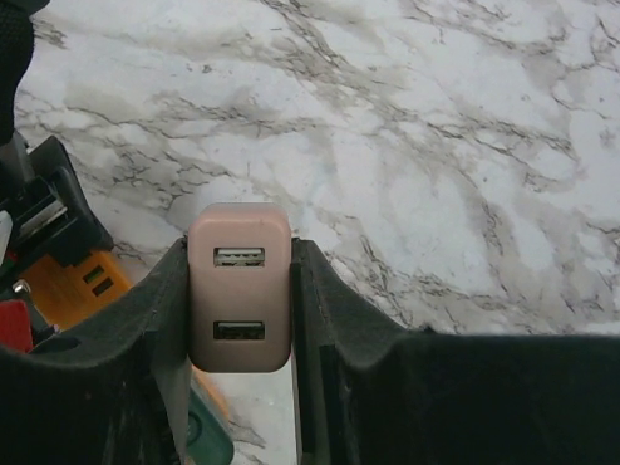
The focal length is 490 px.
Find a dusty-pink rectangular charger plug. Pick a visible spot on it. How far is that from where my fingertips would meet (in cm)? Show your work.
Where the fingertips would meet: pixel (253, 251), depth ≈ 14.9 cm
Dusty-pink rectangular charger plug: pixel (239, 240), depth ≈ 12.0 cm
Forward = object depth − fingertip depth = 12.0 − 14.9 = -2.9 cm
Right of the fingertips ≈ -0.2 cm
Down from the fingertips ≈ -0.6 cm
Distance = √(forward² + right² + down²) = √((-2.9)² + (-0.2)² + (-0.6)²) = 3.0 cm
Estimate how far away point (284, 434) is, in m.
0.322
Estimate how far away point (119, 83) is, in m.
0.357
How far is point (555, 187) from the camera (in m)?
0.395
